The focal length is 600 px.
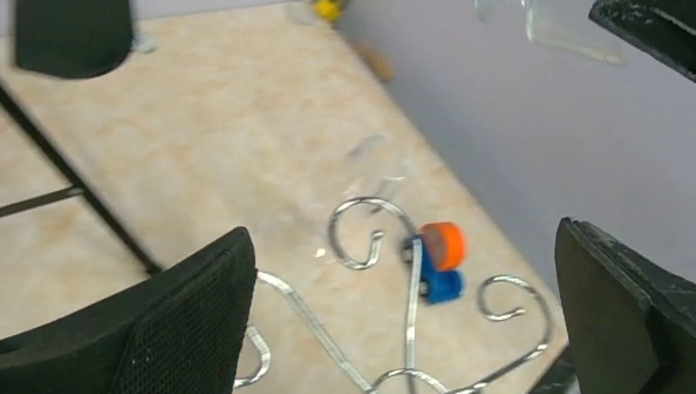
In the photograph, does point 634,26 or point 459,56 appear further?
point 459,56

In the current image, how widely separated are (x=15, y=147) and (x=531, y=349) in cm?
67.0

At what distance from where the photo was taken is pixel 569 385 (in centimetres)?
80.0

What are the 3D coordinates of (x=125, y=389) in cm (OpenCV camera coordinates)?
(-2.9, 2.5, 8.3)

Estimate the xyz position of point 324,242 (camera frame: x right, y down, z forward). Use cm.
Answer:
(-2.7, 5.6, 75.8)

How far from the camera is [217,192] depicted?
0.730m

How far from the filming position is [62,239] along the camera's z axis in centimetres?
62.0

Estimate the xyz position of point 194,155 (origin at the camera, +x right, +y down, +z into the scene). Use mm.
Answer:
(-185, -51, 744)

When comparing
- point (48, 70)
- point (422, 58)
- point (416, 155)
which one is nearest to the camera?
point (48, 70)

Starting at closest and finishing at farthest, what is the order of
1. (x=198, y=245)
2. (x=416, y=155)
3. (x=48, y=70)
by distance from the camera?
(x=48, y=70), (x=198, y=245), (x=416, y=155)

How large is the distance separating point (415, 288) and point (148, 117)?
39.0cm

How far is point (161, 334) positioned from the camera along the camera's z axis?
0.094 meters

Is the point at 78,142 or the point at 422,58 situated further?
the point at 422,58

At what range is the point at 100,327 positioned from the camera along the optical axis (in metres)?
0.087

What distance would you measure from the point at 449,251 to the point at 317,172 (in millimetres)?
210

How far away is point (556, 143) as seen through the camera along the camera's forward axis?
0.881 meters

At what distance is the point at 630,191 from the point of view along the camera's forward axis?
824mm

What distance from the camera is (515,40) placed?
0.873m

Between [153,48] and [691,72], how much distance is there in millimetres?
677

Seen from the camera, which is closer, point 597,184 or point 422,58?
point 597,184

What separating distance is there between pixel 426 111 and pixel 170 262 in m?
0.543

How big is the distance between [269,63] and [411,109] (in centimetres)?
28.4

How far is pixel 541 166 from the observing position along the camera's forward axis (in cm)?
91.4
